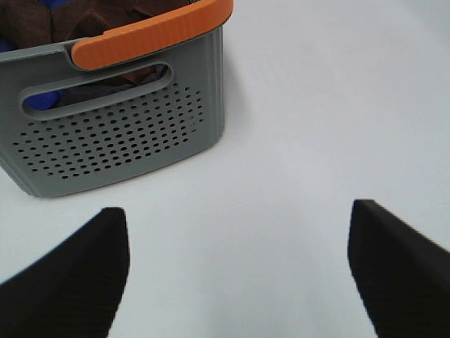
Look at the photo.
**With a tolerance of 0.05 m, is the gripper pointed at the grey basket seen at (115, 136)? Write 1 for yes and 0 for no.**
0

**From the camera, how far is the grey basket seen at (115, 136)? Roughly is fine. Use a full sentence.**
The distance from the camera to the grey basket seen at (115, 136) comes out to 0.37 m.

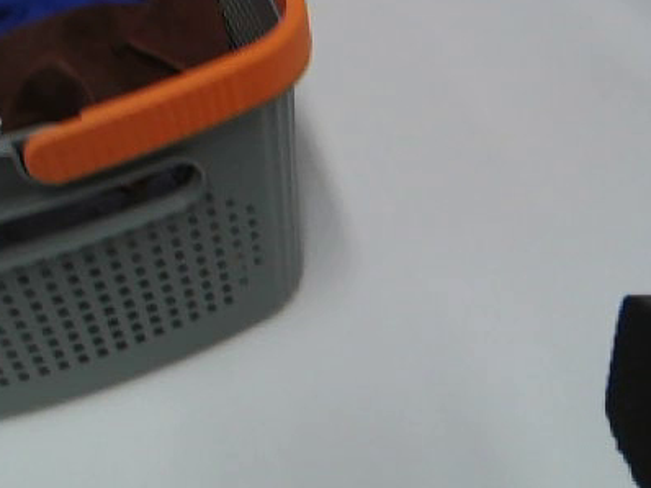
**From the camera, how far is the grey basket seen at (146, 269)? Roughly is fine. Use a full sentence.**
The distance from the camera to the grey basket seen at (146, 269) comes out to 0.40 m.

